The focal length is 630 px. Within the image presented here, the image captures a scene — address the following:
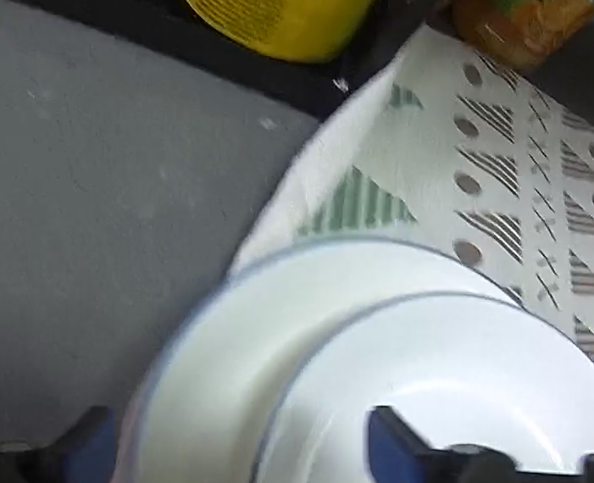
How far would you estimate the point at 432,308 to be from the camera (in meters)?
0.21

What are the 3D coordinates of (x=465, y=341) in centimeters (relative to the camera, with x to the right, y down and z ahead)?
(5.9, 3.4, 21.2)

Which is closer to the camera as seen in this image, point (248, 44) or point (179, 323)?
point (179, 323)

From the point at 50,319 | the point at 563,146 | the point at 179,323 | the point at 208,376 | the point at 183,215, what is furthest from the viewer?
the point at 563,146

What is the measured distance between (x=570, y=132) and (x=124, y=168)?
1.038ft

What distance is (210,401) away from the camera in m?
0.18

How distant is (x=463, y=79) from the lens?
384 mm

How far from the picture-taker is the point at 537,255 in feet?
1.12

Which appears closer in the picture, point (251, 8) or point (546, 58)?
point (251, 8)

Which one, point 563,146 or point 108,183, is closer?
point 108,183

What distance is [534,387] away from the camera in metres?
0.22

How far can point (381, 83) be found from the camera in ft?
0.92

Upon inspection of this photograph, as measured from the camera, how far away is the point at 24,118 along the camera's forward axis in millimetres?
248

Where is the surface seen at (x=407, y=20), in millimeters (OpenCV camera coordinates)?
(49, -95, 260)

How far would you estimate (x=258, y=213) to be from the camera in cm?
27.8

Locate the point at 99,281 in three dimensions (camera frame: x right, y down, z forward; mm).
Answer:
(-75, 15, 232)

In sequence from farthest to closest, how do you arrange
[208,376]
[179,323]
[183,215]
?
[183,215], [179,323], [208,376]

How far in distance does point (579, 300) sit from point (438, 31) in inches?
7.58

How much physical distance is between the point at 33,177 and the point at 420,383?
168 mm

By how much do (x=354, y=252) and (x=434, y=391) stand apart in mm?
56

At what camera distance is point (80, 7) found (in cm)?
27.7

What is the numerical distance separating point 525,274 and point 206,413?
215 mm

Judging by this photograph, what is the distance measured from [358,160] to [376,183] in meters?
0.01
